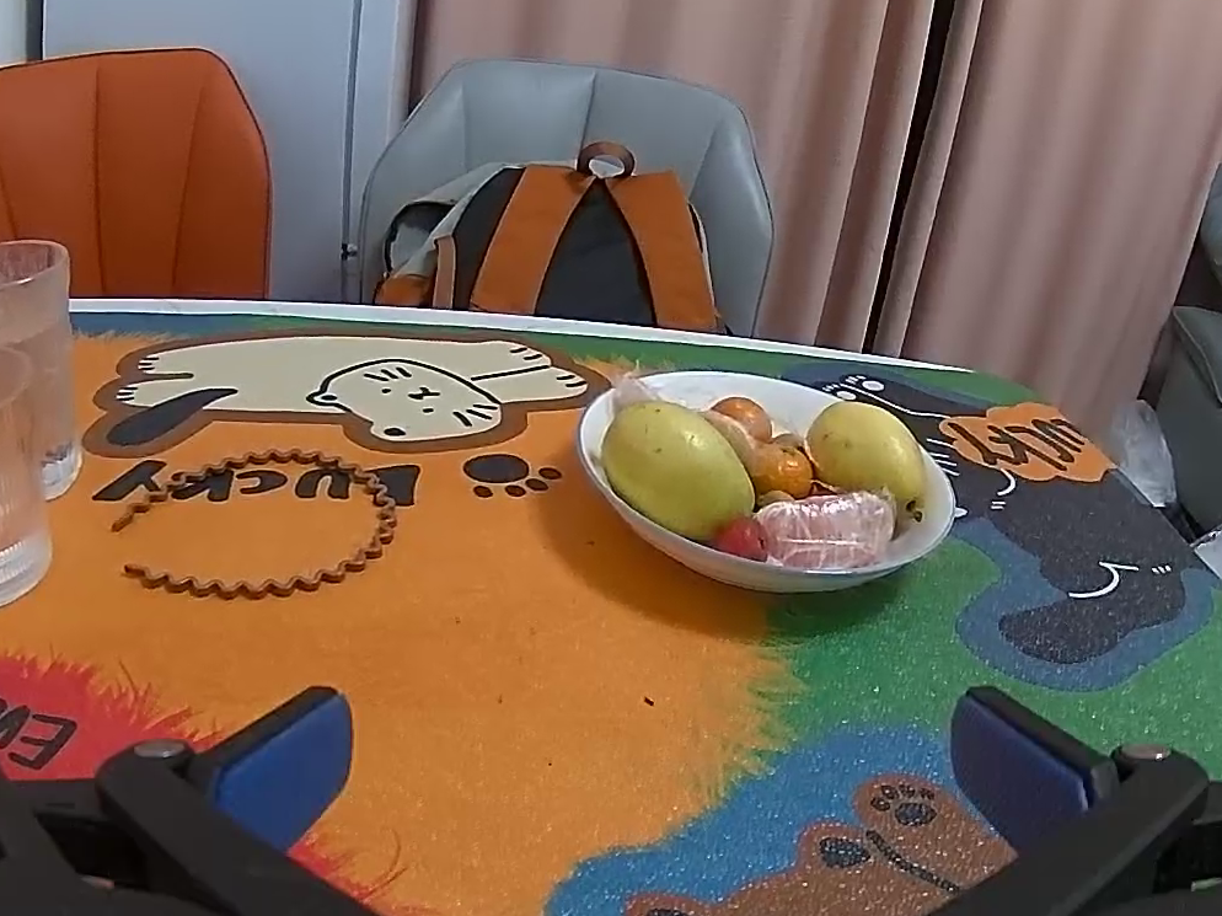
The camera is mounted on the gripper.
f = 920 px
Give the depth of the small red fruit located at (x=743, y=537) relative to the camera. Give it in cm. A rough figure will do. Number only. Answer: 43
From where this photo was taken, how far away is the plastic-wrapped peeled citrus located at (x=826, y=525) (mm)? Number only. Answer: 450
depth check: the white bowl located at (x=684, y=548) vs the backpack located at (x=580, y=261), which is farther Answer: backpack
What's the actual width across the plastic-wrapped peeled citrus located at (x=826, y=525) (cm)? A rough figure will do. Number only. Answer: 4
